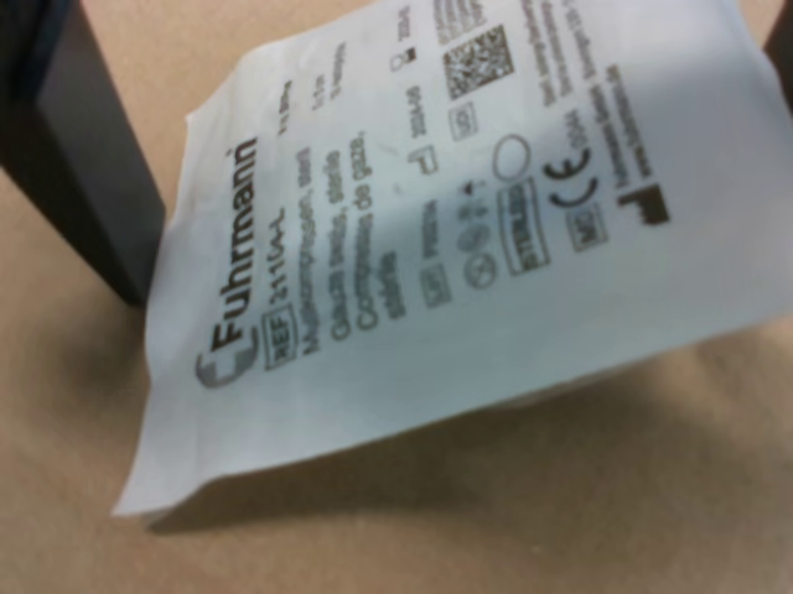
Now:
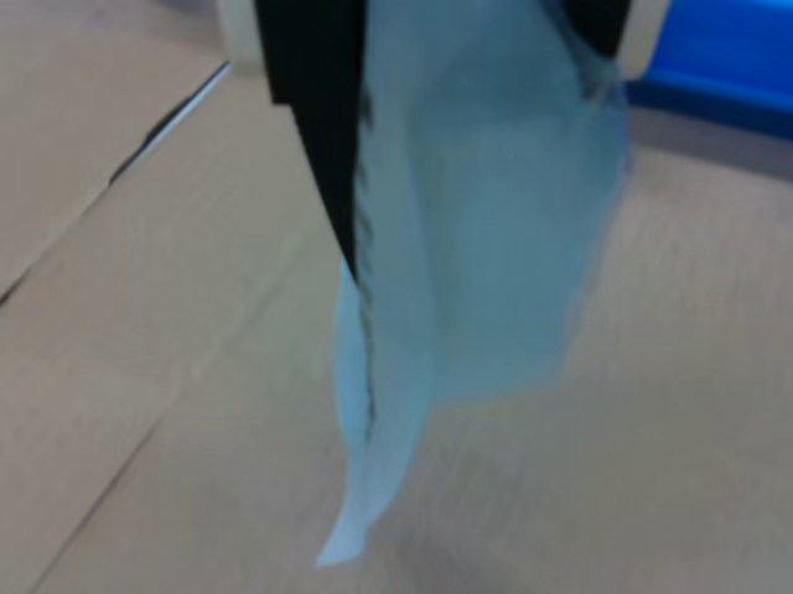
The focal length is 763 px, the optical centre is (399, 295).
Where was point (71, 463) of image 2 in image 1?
out of view
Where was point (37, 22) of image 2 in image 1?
out of view
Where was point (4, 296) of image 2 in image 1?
out of view
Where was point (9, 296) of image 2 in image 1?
out of view
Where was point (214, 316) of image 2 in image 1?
out of view
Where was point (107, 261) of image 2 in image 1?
out of view
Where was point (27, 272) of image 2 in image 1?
out of view
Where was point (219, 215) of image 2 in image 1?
out of view
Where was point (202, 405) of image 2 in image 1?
out of view
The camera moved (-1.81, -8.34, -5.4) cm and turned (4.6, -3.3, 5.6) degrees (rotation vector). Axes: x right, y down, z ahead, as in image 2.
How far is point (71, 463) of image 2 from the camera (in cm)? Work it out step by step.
Same point in image 1: out of view, so can't triangulate
Depth by eye: about 21.6 cm
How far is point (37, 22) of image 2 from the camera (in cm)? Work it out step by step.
Same point in image 1: out of view, so can't triangulate
Depth by eye: about 34.7 cm
